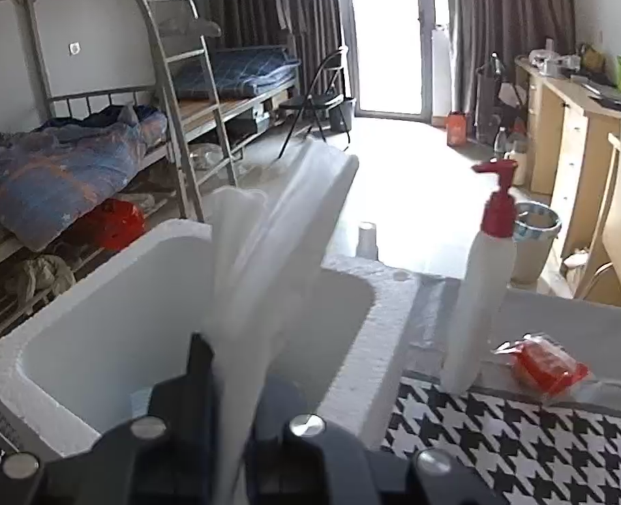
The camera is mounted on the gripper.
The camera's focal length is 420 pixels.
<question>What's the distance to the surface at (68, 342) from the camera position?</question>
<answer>~19.9 centimeters</answer>
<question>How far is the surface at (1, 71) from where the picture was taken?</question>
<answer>~176.5 centimeters</answer>
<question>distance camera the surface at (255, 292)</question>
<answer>~9.8 centimeters</answer>
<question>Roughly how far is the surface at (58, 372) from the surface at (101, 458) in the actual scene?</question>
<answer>~16.6 centimeters</answer>
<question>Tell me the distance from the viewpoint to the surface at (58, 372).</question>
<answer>~19.3 centimeters</answer>
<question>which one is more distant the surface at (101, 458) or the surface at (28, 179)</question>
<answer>the surface at (28, 179)</answer>
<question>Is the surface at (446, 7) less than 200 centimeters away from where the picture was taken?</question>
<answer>no</answer>
